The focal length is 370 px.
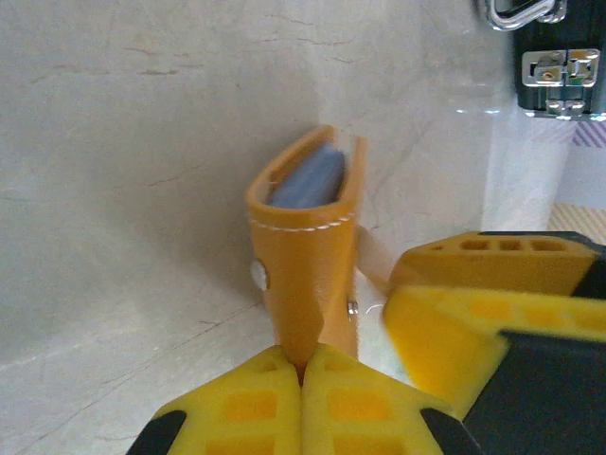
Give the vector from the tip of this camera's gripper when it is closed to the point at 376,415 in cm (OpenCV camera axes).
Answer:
(1.3, -0.2, -2.7)

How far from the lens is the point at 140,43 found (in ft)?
0.28

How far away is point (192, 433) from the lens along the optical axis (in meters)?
0.06

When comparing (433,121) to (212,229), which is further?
(433,121)

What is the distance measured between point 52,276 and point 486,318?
0.11 m

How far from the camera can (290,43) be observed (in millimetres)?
118

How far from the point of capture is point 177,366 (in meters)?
0.12

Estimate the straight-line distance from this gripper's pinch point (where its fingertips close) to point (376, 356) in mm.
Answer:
154

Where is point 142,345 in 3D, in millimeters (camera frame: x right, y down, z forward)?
(-45, 34, 108)

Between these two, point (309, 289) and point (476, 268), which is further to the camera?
point (476, 268)

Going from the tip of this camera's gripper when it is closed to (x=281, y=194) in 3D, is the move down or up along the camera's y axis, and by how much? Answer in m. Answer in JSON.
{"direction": "up", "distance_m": 0.044}

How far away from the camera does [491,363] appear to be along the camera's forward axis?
0.284 feet

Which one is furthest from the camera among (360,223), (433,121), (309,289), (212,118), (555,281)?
(433,121)

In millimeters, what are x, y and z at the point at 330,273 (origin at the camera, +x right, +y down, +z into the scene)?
(7, 10, 80)

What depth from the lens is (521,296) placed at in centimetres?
10.1

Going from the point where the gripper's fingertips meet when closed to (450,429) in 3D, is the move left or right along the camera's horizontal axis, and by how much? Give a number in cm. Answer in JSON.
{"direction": "right", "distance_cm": 2.3}

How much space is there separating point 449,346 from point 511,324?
16mm

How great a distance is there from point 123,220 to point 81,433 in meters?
0.06

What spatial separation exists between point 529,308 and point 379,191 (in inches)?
3.72

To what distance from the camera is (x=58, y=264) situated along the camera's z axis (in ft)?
0.28

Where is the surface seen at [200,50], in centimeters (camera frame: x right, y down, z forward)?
(-2.6, -4.7, 9.7)

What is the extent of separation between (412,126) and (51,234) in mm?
162

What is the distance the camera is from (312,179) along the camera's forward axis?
106mm

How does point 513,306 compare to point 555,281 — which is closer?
point 513,306

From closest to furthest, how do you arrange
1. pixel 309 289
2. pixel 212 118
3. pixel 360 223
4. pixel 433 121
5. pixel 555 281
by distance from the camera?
1. pixel 309 289
2. pixel 212 118
3. pixel 555 281
4. pixel 360 223
5. pixel 433 121

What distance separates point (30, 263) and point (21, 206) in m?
0.01

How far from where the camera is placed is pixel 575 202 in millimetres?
567
